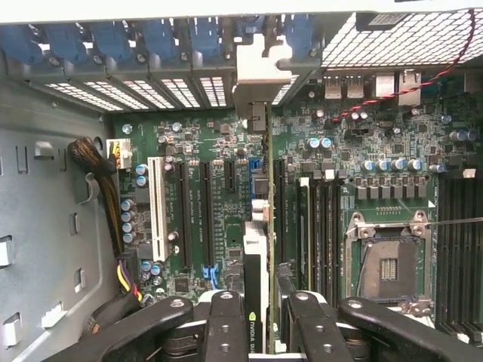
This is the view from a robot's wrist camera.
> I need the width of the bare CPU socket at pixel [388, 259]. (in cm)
7.7
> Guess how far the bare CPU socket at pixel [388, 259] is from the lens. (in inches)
10.3
